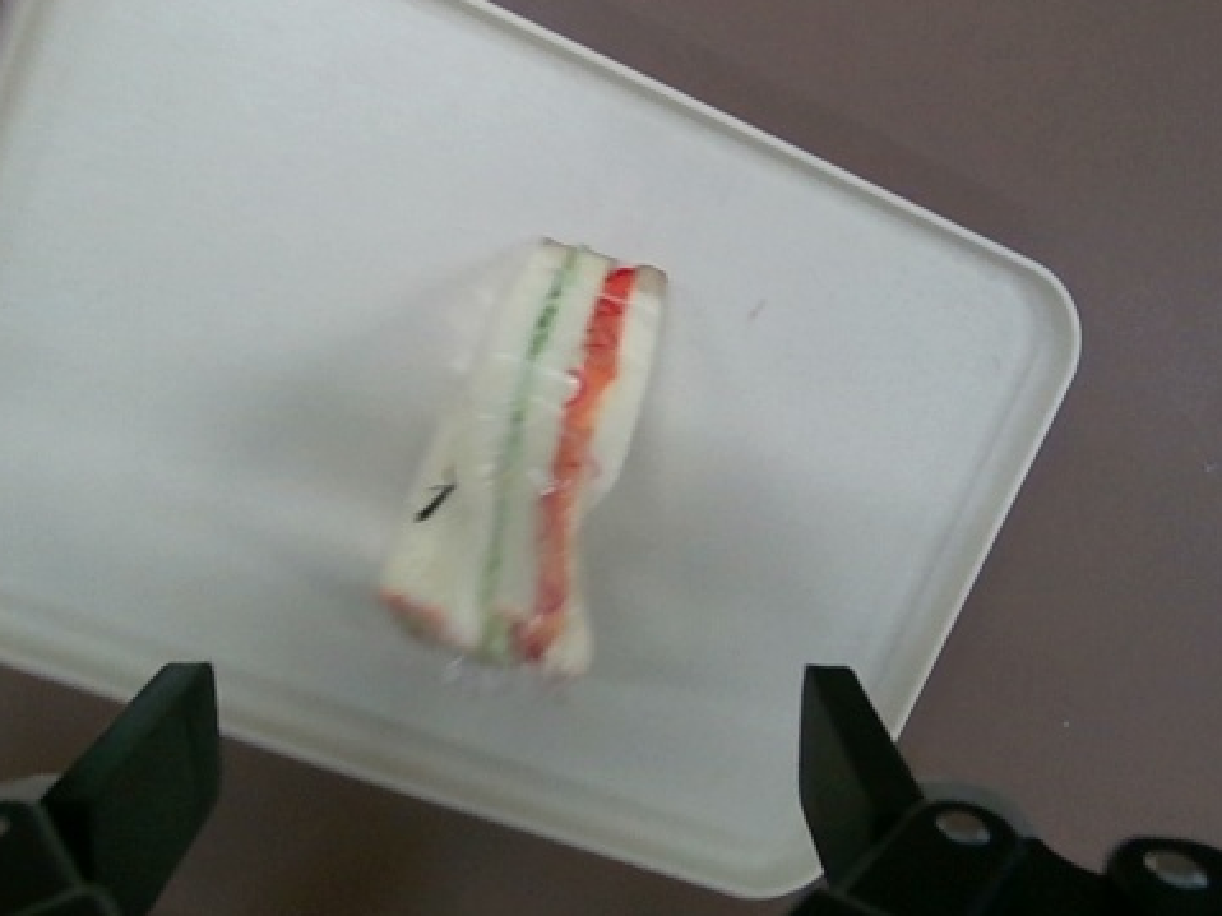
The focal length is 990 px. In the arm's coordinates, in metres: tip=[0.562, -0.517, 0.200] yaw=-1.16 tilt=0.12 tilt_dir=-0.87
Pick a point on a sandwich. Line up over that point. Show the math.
Sandwich: at (534, 468)
Spot straight below the gripper: (490, 442)
Error right in the image: about 0.016 m
Error up in the image: about -0.009 m
Image right, in the arm's axes = (cos(yaw), sin(yaw)) = (cos(-1.16), sin(-1.16)) = (0.399, -0.917)
Image up, in the arm's axes = (-sin(yaw), cos(yaw)) = (0.917, 0.399)
Move = error right * image right + error up * image up = 0.016 * (0.399, -0.917) + (-0.009) * (0.917, 0.399) = (-0.002, -0.018) m
Target = tip + move = (0.562, -0.517) + (-0.002, -0.018) = (0.560, -0.535) m
Distance to move = sqrt((-0.002)^2 + (-0.018)^2) = 0.018 m
Lined up before moving (within 0.02 m)? 0.018 < 0.02, so yes
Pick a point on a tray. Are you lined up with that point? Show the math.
Tray: at (151, 200)
Spot straight below the gripper: (490, 442)
Error right in the image: about -0.109 m
Error up in the image: about 0.086 m
Image right, in the arm's axes = (cos(yaw), sin(yaw)) = (cos(-1.16), sin(-1.16)) = (0.399, -0.917)
Image up, in the arm's axes = (-sin(yaw), cos(yaw)) = (0.917, 0.399)
Move = error right * image right + error up * image up = -0.109 * (0.399, -0.917) + 0.086 * (0.917, 0.399) = (0.035, 0.134) m
Target = tip + move = (0.562, -0.517) + (0.035, 0.134) = (0.597, -0.383) m
Distance to move = sqrt(0.035^2 + 0.134^2) = 0.138 m
Lined up (within 0.02 m)? 0.138 >= 0.02, so no
